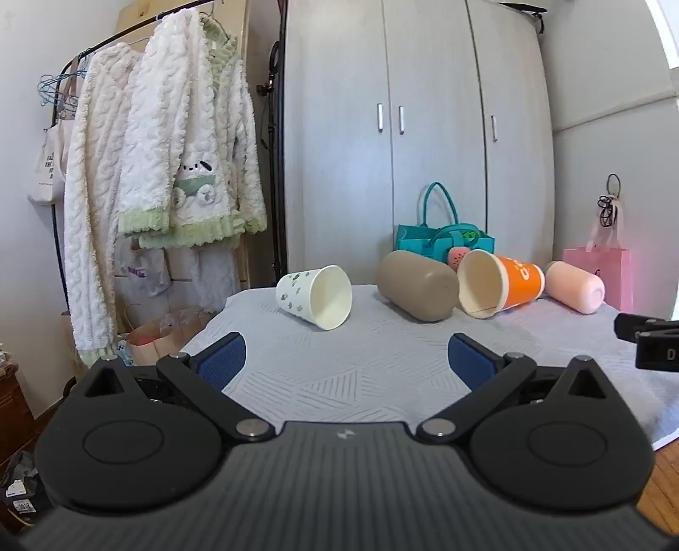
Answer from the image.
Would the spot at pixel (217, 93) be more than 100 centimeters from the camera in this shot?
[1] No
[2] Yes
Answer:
1
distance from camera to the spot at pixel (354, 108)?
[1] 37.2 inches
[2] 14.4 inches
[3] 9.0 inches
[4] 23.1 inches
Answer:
1
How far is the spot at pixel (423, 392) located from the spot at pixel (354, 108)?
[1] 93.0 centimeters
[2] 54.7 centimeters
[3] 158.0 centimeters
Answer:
1
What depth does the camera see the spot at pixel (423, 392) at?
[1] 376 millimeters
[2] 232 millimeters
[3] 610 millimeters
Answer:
2
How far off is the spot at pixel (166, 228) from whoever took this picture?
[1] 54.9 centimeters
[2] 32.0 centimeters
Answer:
1
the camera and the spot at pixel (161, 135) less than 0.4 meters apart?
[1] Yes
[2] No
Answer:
2
